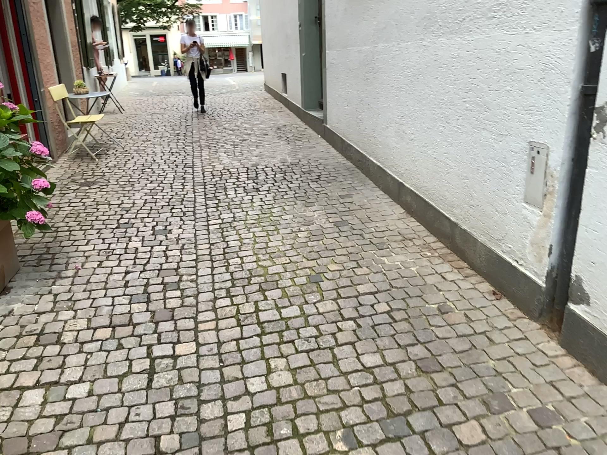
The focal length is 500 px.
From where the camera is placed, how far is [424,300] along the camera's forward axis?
261 centimetres

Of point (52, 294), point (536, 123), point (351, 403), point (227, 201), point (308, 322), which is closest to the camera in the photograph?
point (351, 403)

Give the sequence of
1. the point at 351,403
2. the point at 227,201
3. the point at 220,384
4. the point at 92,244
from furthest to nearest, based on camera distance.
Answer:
the point at 227,201, the point at 92,244, the point at 220,384, the point at 351,403

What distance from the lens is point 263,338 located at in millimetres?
2395

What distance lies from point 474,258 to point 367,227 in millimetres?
910

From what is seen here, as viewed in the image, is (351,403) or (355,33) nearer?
(351,403)

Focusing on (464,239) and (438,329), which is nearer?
(438,329)

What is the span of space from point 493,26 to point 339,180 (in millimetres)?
2410

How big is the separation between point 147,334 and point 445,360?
4.60 feet

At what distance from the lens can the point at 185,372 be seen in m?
2.19

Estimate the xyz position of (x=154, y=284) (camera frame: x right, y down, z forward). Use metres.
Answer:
(-0.84, 0.33, 2.95)

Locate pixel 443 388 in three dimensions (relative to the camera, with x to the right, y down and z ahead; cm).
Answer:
(57, 63, 198)

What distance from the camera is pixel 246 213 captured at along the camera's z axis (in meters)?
4.02

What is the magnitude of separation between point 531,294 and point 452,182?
93 cm

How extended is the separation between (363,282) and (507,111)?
3.80ft

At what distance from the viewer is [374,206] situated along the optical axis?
405 centimetres

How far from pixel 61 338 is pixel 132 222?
1575 millimetres

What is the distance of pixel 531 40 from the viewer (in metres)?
2.23

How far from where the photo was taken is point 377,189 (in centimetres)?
446

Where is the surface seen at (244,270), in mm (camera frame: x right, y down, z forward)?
(-331, 259, 3086)

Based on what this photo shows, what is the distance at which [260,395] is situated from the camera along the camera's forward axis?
2.03 m

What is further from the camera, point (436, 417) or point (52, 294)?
point (52, 294)

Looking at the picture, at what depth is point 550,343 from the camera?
2184mm
